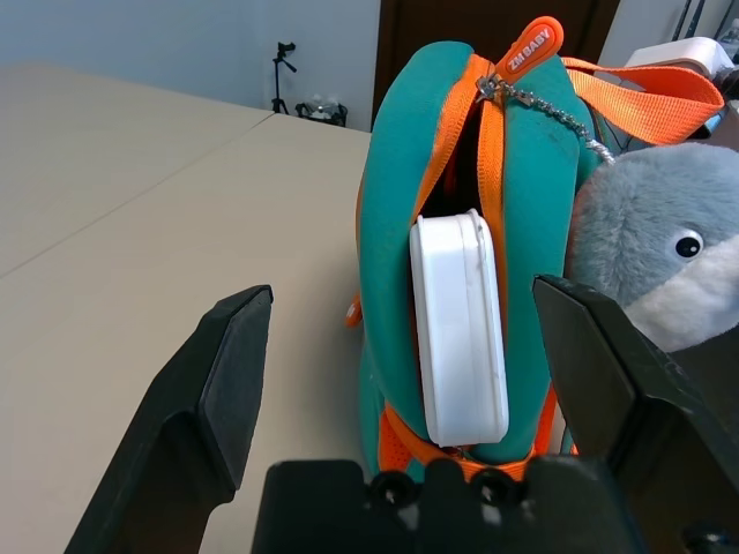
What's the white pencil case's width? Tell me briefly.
Something like 2.8 cm.
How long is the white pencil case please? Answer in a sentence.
That's around 8.3 cm.
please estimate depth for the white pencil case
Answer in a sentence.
It's about 15.7 cm away.
